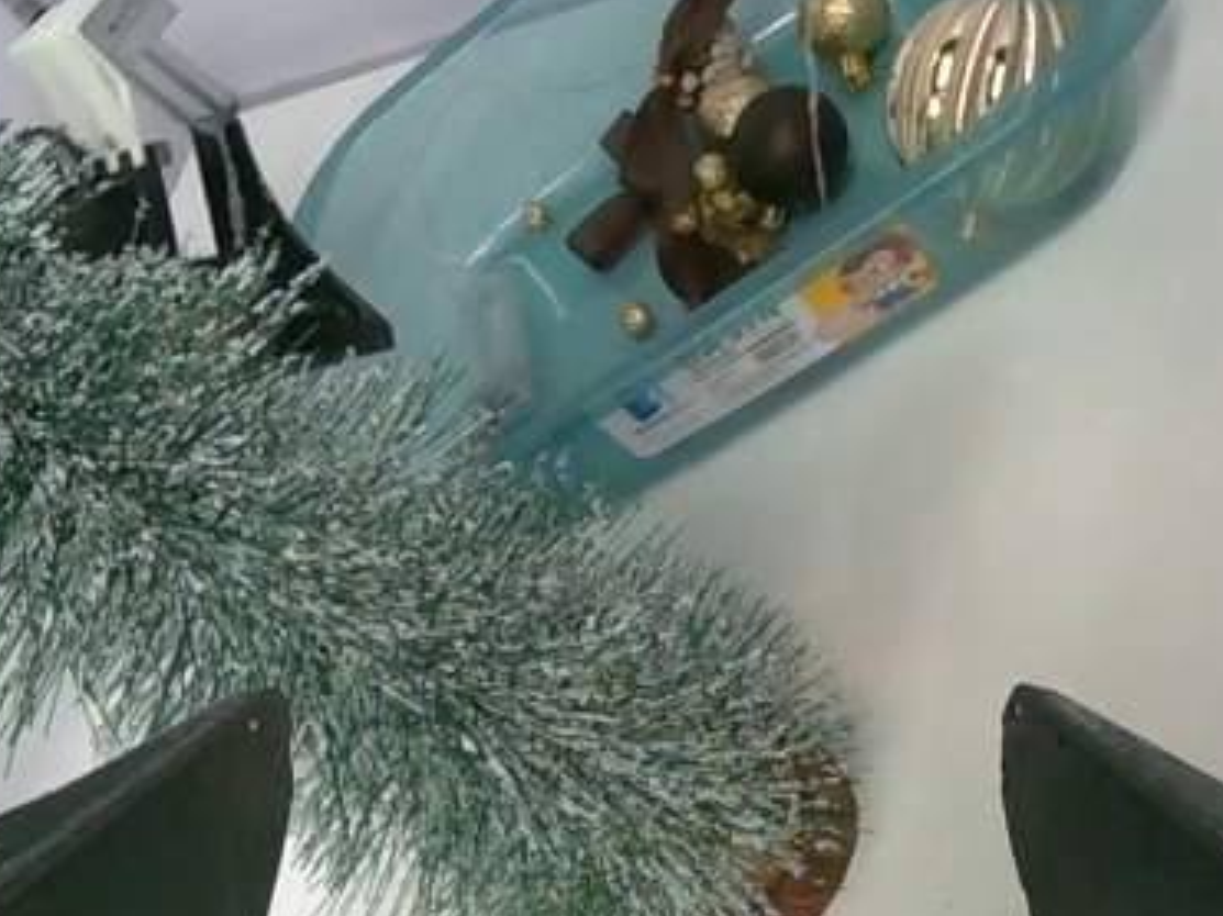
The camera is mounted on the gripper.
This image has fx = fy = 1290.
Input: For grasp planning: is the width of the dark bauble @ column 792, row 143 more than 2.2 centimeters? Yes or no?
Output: Yes
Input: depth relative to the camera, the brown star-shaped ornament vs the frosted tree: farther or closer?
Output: Farther
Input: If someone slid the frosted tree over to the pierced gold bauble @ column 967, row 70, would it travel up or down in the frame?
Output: Up
